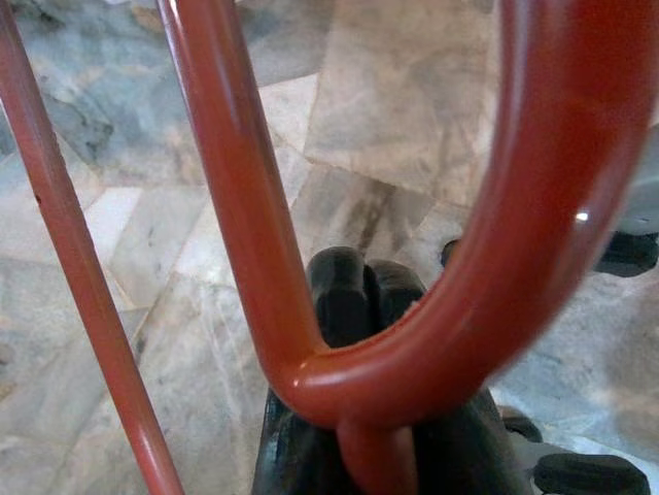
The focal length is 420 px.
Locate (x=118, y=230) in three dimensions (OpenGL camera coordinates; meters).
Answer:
(-0.402, 0.034, -0.778)

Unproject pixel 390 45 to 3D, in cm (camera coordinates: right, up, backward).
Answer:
(11.0, 39.3, -80.8)

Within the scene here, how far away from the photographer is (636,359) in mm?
667

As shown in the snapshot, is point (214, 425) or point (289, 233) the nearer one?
point (289, 233)

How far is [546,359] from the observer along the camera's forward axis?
0.67 m

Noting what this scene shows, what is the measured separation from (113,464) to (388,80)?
842mm

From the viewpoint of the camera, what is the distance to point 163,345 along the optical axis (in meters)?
0.73

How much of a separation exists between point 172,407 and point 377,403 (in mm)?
757

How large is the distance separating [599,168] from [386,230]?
695 millimetres

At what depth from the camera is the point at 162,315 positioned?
2.439 ft

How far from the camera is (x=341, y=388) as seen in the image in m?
0.06

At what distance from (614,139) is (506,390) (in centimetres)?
72.2

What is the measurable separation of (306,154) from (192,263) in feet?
0.94

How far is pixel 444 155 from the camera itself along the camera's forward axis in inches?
29.84

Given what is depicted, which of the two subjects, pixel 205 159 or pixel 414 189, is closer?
pixel 205 159

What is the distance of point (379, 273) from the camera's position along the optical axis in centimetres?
8.7

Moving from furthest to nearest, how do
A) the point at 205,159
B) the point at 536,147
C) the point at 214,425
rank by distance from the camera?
1. the point at 214,425
2. the point at 205,159
3. the point at 536,147

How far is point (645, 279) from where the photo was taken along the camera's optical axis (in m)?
0.68

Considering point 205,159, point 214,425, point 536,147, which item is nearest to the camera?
point 536,147

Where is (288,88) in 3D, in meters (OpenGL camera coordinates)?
(-0.086, 0.304, -0.793)

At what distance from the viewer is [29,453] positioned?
72.7 cm

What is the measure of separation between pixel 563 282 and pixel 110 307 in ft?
0.47
